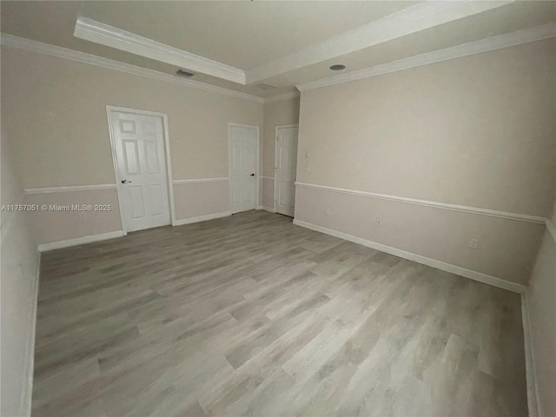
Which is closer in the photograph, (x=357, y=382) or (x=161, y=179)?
(x=357, y=382)

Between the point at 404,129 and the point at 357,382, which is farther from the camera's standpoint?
the point at 404,129

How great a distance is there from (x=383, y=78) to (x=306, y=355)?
11.8 feet

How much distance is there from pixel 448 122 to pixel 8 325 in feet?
13.9

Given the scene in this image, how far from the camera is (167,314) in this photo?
7.02 ft

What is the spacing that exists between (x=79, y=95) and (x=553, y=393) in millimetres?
5357

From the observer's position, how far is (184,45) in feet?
10.6

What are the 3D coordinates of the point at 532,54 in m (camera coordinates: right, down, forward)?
(2.52, -1.53, 2.33)

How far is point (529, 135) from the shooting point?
7.92ft

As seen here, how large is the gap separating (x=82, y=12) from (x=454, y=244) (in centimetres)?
506

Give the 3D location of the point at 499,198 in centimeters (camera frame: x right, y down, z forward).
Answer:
(249, -11, 264)

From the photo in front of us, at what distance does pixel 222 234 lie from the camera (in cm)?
419

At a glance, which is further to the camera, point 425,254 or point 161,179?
point 161,179

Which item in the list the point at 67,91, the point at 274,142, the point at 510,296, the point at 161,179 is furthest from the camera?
the point at 274,142

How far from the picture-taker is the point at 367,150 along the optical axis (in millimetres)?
3650

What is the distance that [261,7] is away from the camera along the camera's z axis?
2.35m

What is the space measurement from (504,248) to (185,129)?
16.5ft

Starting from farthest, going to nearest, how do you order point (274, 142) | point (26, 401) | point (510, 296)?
1. point (274, 142)
2. point (510, 296)
3. point (26, 401)

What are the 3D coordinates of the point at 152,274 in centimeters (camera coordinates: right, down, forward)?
(-151, 79, 283)

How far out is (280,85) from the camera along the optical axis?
4363mm

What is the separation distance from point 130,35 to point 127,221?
2.75 metres

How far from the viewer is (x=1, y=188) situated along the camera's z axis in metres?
1.75

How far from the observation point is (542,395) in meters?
1.40
